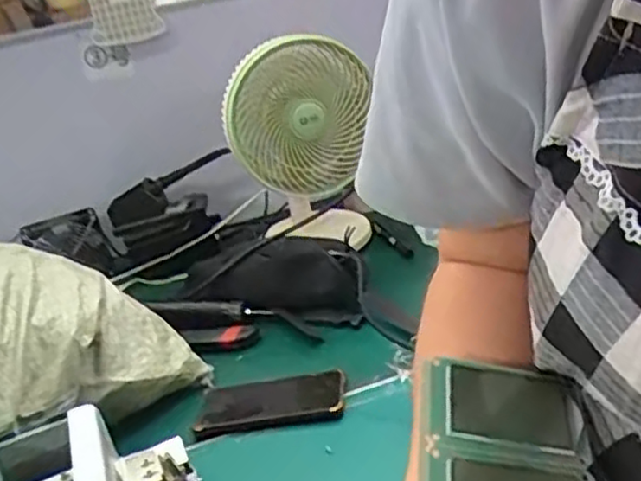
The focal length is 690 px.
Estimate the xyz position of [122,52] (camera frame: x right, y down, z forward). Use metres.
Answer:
(-0.328, -0.312, 1.165)

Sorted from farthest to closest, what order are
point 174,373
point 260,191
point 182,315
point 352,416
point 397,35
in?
point 260,191 → point 182,315 → point 174,373 → point 352,416 → point 397,35

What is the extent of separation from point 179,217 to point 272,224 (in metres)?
0.155

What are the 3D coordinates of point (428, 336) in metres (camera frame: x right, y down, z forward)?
(0.062, 0.055, 0.396)

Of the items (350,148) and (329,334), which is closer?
(329,334)

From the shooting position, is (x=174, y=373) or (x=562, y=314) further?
(x=174, y=373)

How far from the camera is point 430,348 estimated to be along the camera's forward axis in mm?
389

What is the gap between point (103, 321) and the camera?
0.797 m

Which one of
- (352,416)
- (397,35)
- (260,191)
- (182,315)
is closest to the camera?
(397,35)

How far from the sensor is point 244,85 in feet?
3.132

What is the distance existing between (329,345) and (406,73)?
2.000ft

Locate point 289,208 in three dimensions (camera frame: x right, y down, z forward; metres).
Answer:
(-0.051, -0.054, 1.149)

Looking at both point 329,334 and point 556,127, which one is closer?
point 556,127

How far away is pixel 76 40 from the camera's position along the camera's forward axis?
1.183 meters

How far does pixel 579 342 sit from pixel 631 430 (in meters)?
0.069

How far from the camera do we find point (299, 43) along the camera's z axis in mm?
978

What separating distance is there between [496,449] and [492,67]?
17.0cm

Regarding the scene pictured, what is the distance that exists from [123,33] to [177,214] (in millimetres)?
298

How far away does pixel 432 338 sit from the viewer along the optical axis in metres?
0.392

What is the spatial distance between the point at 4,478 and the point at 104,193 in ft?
3.109

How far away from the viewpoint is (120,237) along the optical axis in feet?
3.725

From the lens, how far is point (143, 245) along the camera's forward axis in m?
1.142

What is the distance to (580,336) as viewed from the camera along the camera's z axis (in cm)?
27.5
